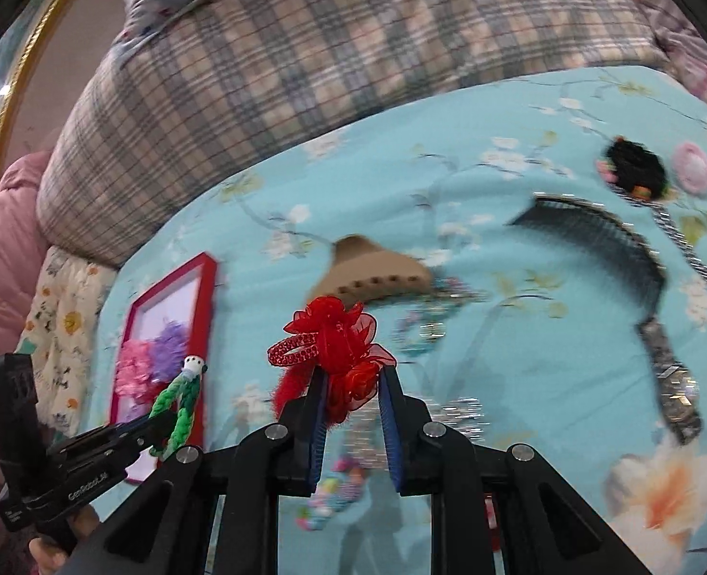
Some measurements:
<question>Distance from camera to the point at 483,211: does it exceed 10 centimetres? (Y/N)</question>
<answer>Y</answer>
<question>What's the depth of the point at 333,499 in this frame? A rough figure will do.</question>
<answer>16 centimetres</answer>
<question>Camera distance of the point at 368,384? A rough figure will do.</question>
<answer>11 centimetres</answer>
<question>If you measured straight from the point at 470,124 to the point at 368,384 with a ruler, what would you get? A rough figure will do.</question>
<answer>29 centimetres</answer>
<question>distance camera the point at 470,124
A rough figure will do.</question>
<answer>26 centimetres</answer>
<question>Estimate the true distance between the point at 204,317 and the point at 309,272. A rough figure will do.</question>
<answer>14 centimetres</answer>
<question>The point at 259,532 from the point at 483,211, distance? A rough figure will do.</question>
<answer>24 centimetres</answer>
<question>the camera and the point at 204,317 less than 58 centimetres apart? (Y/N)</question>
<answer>Y</answer>
